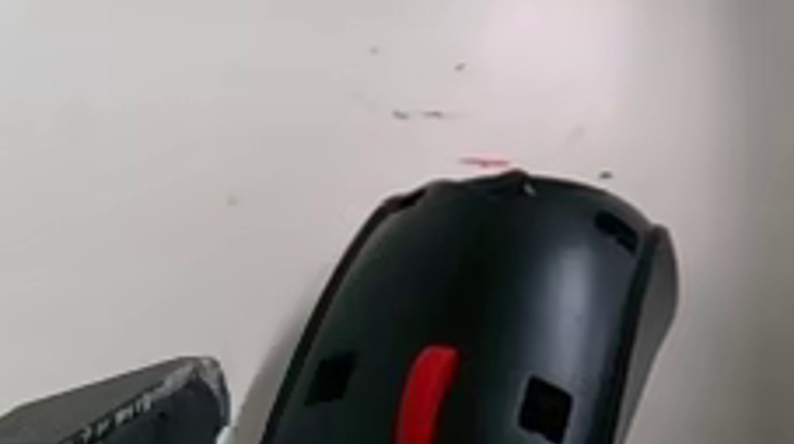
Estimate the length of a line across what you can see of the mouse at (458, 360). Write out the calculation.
True span ≈ 6.0 cm
Edges: (316, 308), (631, 423)
Span in the image = sqrt((631 - 316)^2 + (423 - 308)^2) = 335 px
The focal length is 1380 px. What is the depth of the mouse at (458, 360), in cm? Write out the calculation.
Distance from the camera = focal length * true span / span in the image = 1380 * 6.0 / 335 = 24.7 cm
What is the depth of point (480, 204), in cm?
25.4
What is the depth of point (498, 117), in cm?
34.5
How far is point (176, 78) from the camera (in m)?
0.366
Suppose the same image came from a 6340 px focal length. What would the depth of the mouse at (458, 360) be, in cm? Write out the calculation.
Distance from the camera = focal length * true span / span in the image = 6340 * 6.0 / 335 = 113.6 cm
